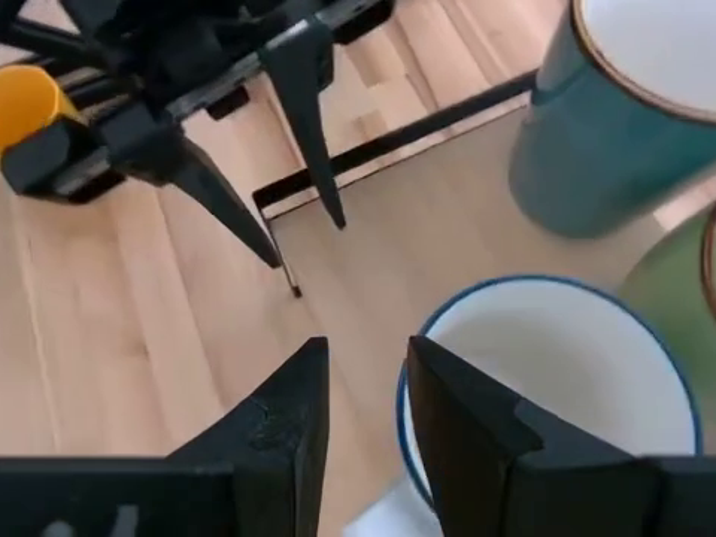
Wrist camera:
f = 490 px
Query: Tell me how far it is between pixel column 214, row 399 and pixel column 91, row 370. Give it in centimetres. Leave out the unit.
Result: 11.0
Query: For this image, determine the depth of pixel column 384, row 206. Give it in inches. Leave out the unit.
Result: 11.1
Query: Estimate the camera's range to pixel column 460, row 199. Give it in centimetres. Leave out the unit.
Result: 28.3
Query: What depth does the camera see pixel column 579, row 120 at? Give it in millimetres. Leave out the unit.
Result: 198
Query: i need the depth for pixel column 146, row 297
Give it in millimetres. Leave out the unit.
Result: 417
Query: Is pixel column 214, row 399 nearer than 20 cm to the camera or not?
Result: no
